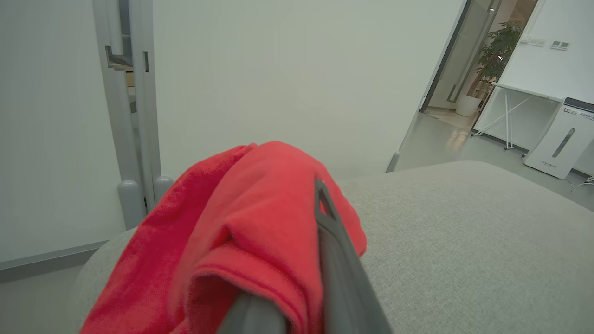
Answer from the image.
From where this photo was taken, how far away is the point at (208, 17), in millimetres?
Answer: 401 mm.
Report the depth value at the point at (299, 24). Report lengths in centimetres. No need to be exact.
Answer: 49 cm, roughly.
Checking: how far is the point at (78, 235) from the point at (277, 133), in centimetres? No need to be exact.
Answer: Around 50 cm, point to point.
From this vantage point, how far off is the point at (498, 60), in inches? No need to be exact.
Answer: The camera is 130 in from the point at (498, 60).
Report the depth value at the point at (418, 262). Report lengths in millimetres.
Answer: The camera is 238 mm from the point at (418, 262).
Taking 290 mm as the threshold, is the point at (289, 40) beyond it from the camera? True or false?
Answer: true
